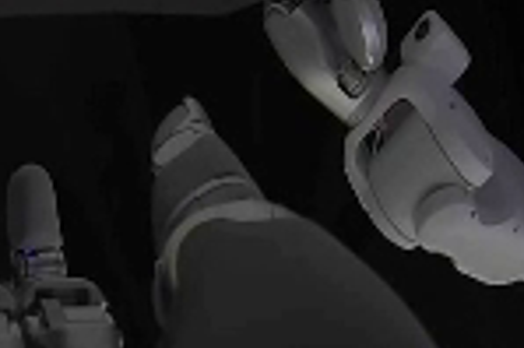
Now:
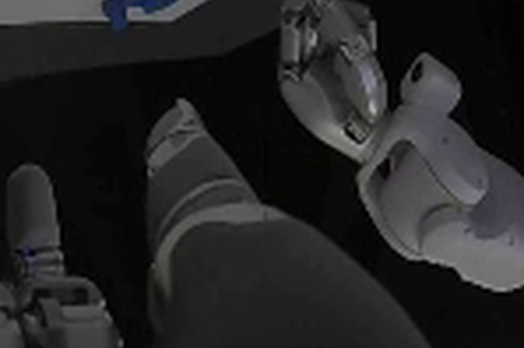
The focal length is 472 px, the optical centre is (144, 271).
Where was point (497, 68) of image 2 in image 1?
[500, 57]
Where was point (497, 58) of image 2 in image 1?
[501, 46]
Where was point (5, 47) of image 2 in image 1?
out of view
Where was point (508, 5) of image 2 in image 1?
out of view
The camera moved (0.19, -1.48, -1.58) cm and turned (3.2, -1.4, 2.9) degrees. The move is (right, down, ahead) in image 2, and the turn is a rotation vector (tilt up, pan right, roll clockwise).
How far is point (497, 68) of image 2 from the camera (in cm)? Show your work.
Match in image 1: (500, 57)
Lens distortion: too large to triangulate
Depth ≈ 112.0 cm
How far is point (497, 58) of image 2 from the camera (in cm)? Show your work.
Match in image 1: (501, 46)
Lens distortion: too large to triangulate
Depth ≈ 111.8 cm
